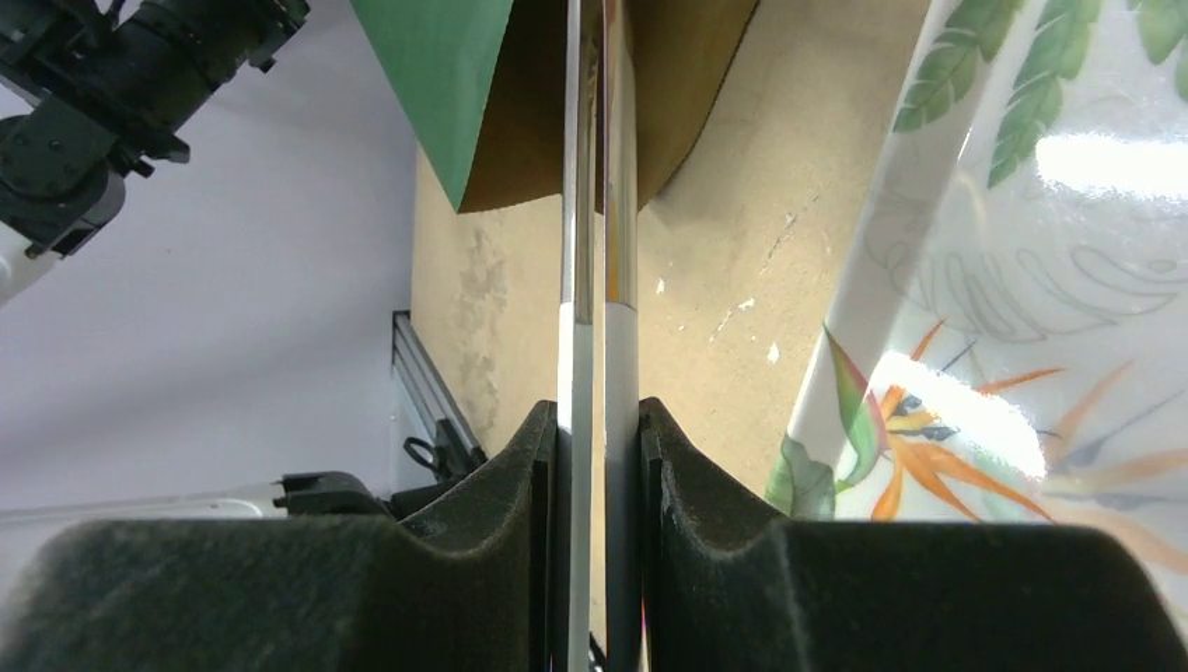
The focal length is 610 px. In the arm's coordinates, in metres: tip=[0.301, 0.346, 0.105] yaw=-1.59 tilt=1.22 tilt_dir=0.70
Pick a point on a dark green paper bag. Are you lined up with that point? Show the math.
Dark green paper bag: pixel (472, 52)
Where the gripper would land if lowered vertically: (805, 382)
Gap right in the image ≈ -0.077 m
Gap up in the image ≈ 0.108 m
Image right, in the arm's axes = (cos(yaw), sin(yaw)) = (cos(-1.59), sin(-1.59)) = (-0.019, -1.000)
Image up, in the arm's axes = (-sin(yaw), cos(yaw)) = (1.000, -0.019)
Move = gap right * image right + gap up * image up = -0.077 * (-0.019, -1.000) + 0.108 * (1.000, -0.019) = (0.109, 0.075) m
New position = tip + move = (0.301, 0.346) + (0.109, 0.075) = (0.410, 0.421) m
Distance to move = sqrt(0.109^2 + 0.075^2) = 0.132 m
Lined up (within 0.02 m)? 0.132 >= 0.02, so no
